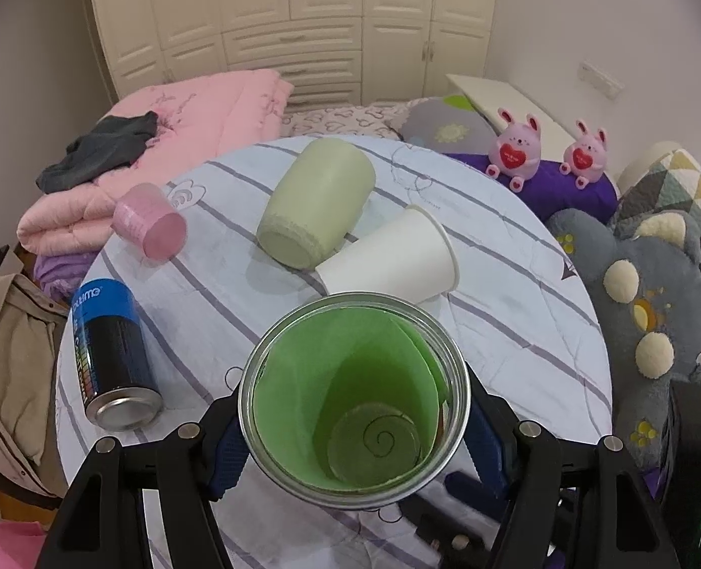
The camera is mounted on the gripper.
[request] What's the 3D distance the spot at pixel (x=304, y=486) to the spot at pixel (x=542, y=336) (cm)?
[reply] ~23.3 cm
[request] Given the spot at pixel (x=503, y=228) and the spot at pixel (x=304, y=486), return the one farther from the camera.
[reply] the spot at pixel (x=503, y=228)
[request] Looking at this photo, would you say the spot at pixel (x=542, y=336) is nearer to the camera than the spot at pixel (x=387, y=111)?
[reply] yes
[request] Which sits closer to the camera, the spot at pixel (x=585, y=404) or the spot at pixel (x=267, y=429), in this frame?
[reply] the spot at pixel (x=267, y=429)
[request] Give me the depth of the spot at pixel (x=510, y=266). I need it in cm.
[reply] ~26.7 cm
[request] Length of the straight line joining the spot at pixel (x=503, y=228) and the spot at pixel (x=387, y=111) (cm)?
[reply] ~128.7 cm
